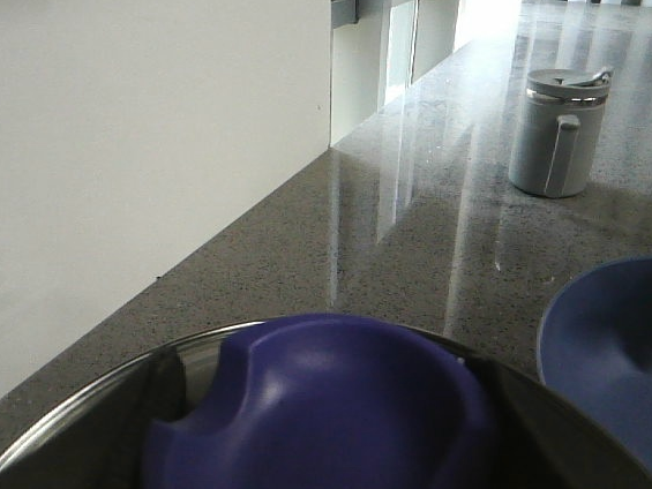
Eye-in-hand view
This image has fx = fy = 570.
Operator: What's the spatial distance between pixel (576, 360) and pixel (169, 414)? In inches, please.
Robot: about 10.5 in
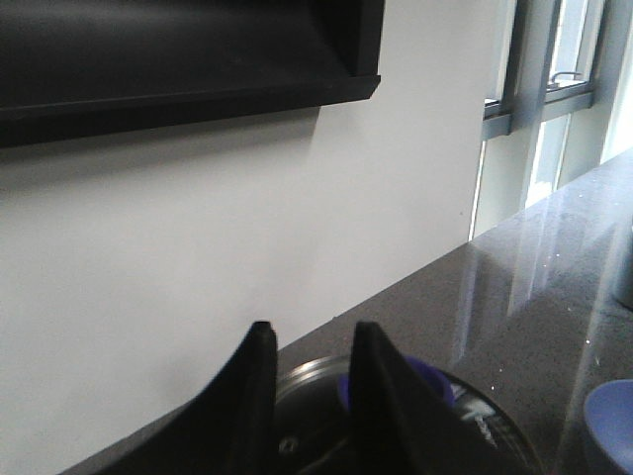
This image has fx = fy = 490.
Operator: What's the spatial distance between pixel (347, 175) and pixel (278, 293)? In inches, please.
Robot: about 6.2 in
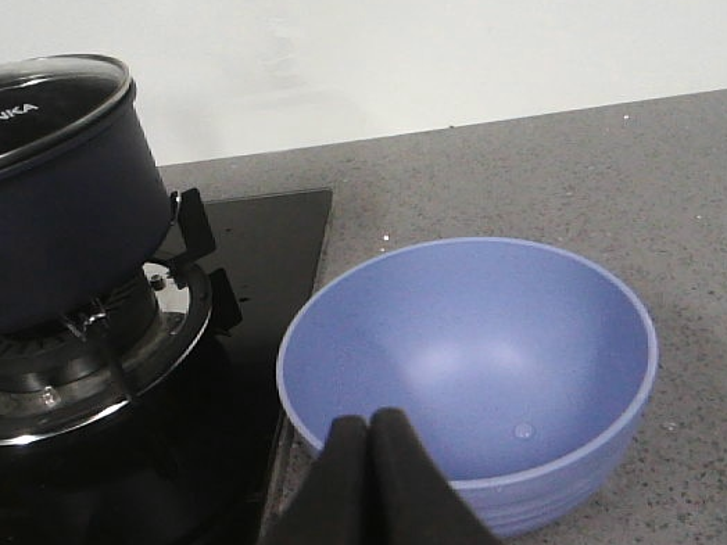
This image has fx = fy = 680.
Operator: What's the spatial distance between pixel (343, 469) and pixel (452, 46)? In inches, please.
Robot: about 22.5 in
